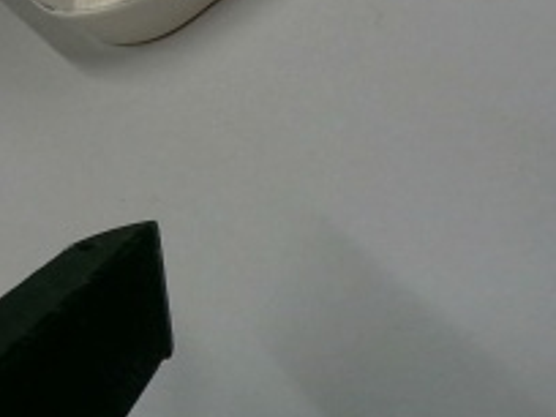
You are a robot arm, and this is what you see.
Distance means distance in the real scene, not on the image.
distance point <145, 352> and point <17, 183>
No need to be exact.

4 inches

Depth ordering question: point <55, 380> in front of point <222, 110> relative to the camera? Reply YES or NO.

YES

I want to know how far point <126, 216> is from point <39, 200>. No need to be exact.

1 inch

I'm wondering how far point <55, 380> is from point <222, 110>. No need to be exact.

4 inches

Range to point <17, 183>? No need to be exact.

7 inches

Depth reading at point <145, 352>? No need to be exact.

3 inches

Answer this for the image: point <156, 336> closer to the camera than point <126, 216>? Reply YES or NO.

YES

